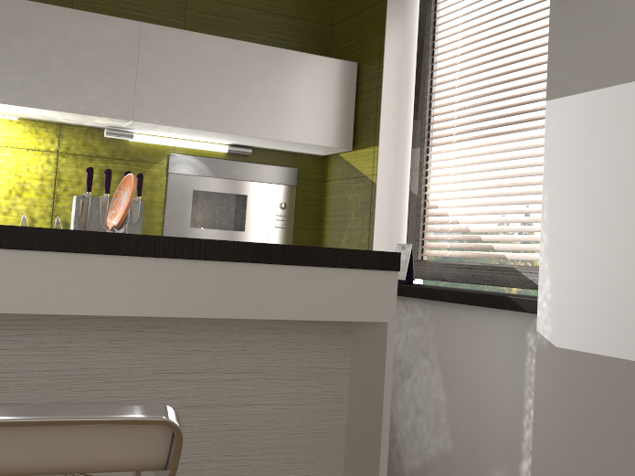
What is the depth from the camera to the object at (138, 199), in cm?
360.2
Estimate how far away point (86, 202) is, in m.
3.492
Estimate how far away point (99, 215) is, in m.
3.522
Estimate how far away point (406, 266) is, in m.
3.442
